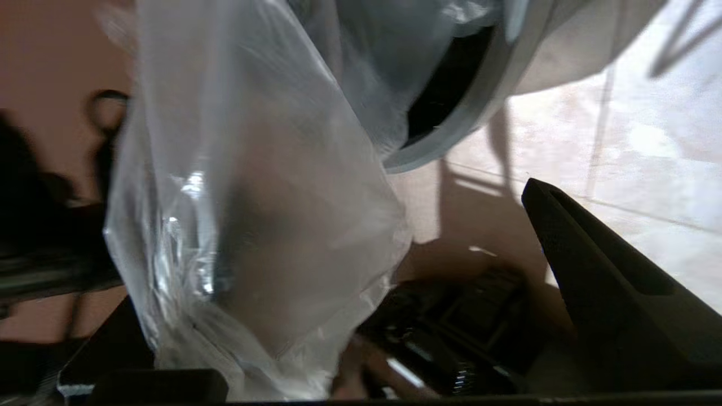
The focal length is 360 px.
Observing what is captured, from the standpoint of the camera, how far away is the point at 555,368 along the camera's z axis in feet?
1.683

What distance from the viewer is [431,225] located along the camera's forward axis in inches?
27.31

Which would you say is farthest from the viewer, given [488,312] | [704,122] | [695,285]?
[488,312]

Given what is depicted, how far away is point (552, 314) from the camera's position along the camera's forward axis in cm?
58.3

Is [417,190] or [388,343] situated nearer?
[388,343]

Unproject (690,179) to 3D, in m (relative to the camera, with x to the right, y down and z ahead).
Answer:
(0.323, -0.023, 0.356)

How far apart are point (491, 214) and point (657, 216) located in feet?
0.697

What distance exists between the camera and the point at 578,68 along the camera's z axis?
1.234ft

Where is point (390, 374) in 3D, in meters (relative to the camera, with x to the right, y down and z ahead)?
(0.039, 0.242, 0.514)

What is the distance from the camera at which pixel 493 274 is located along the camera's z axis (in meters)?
0.565

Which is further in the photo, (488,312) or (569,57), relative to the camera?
(488,312)

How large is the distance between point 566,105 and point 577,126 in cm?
2.6

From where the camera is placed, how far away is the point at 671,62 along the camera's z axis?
12.66 inches

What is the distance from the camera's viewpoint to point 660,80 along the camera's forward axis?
1.094ft

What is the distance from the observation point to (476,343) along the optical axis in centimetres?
50.4

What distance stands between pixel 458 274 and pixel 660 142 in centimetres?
42.0

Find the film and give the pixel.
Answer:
(254, 225)

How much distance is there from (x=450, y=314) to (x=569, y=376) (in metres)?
0.182
